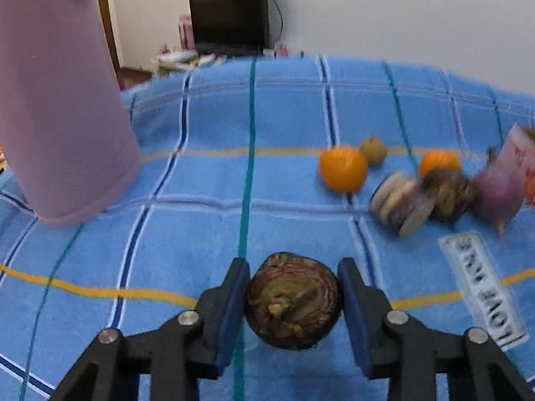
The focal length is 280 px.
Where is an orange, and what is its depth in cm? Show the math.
Position in the image: (341, 166)
Opposite edges: (318, 169), (367, 169)
Apparent size = 367 − 318 = 49 px
Real size ≈ 3.8 cm
Distance = focal length × real size / apparent size = 280 × 3.8 / 49 = 21.7 cm
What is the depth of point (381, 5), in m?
1.076
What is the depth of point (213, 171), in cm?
23.5
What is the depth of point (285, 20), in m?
1.447
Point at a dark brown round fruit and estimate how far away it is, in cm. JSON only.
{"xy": [294, 302], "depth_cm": 9.7}
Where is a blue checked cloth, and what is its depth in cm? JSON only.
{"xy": [234, 137], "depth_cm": 27.1}
